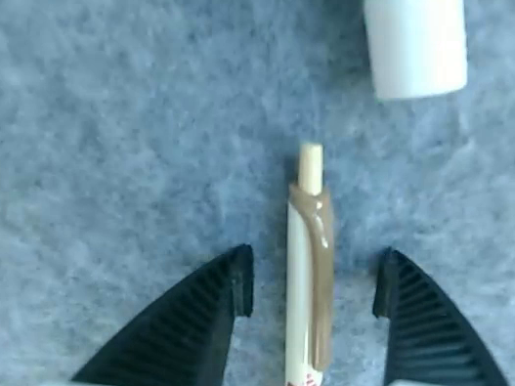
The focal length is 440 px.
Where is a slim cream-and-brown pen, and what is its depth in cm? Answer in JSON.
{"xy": [309, 235], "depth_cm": 11.4}
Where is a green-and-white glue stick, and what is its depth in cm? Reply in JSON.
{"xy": [413, 20], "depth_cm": 8.9}
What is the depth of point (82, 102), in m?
0.111
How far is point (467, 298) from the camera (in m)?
0.123
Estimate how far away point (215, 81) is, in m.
0.109
